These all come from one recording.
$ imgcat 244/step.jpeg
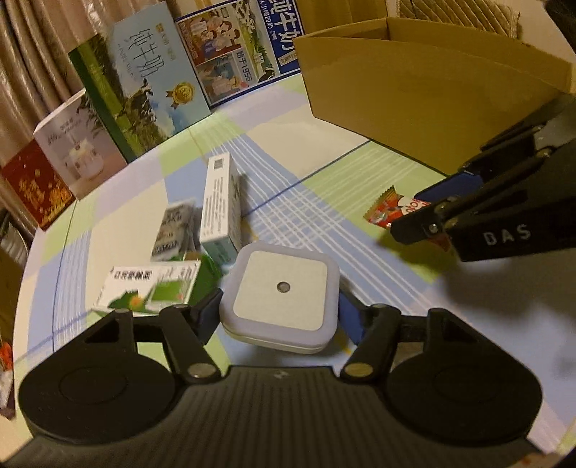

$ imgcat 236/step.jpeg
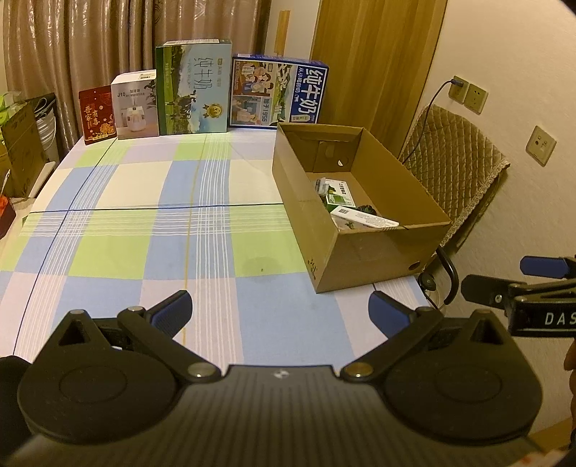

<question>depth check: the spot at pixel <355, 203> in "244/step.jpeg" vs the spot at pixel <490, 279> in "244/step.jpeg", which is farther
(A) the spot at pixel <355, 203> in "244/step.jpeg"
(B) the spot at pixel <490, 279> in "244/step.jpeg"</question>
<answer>A</answer>
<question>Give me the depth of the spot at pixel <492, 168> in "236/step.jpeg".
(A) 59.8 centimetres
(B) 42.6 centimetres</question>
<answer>A</answer>
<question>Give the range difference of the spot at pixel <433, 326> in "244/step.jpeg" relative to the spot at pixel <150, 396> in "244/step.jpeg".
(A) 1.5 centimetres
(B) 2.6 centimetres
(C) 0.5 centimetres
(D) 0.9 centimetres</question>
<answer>B</answer>
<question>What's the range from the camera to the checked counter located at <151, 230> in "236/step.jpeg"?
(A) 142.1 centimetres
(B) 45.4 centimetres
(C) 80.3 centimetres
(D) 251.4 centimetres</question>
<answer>B</answer>
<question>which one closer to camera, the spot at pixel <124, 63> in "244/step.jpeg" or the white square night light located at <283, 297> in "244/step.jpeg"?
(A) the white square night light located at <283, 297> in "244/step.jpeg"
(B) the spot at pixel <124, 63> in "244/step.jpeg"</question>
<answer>A</answer>
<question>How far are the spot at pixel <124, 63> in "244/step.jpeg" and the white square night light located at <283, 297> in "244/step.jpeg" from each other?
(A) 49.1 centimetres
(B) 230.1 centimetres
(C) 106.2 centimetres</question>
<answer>A</answer>
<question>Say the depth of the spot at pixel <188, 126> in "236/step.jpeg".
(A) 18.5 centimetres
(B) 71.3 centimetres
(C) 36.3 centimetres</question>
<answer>B</answer>
